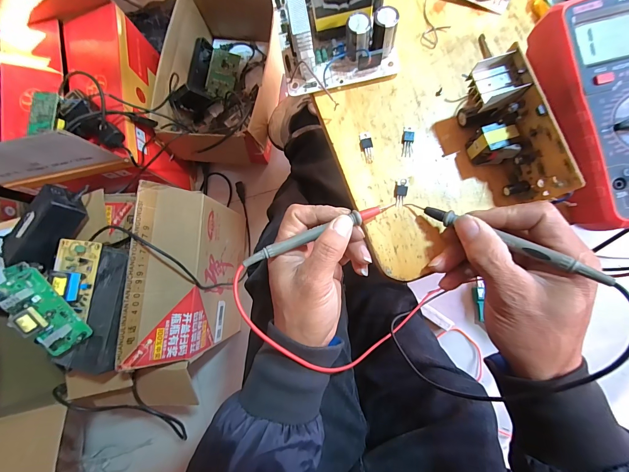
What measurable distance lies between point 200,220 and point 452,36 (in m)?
0.483

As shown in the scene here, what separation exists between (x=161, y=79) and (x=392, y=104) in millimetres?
682

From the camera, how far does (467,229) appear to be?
0.227m

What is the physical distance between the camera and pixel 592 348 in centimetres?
78.9

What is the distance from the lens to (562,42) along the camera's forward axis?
0.232m

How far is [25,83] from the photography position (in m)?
0.728

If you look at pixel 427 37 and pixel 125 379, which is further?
pixel 125 379

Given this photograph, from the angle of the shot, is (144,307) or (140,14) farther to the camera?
(140,14)

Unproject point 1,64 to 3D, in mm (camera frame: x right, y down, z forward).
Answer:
(-709, -388, 683)

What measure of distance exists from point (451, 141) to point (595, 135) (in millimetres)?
101

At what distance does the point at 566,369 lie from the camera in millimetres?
210

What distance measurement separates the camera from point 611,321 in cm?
75.7

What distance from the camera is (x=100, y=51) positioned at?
2.183 feet

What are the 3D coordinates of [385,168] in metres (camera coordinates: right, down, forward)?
(0.067, -0.064, 0.284)

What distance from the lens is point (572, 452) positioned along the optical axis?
21.3cm

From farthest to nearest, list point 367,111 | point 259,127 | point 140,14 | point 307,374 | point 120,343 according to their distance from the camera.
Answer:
1. point 140,14
2. point 259,127
3. point 120,343
4. point 367,111
5. point 307,374

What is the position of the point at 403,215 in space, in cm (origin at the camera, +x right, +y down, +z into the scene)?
(8.2, -1.9, 27.8)

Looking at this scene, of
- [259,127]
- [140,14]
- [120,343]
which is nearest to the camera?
[120,343]

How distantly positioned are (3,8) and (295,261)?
90.6 cm

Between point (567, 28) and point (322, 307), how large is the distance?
0.939ft

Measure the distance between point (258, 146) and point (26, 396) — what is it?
0.818 m

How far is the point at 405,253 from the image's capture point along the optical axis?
0.273 m

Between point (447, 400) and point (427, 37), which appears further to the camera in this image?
point (447, 400)
